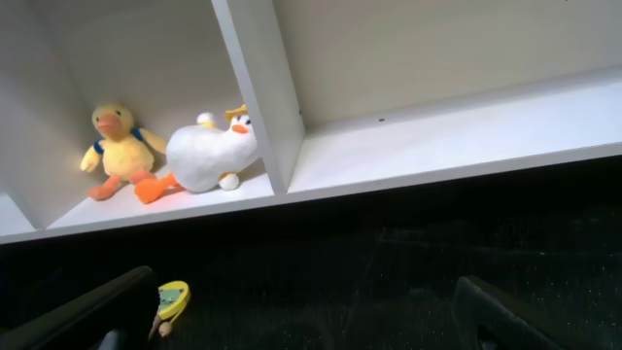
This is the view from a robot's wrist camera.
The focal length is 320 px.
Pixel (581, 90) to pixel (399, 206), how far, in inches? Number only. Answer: 10
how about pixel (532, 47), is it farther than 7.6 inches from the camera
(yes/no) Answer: yes
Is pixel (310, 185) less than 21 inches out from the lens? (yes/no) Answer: yes
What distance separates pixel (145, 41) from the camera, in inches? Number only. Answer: 16
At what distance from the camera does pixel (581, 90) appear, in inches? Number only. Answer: 15
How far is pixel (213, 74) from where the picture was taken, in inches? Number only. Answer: 17
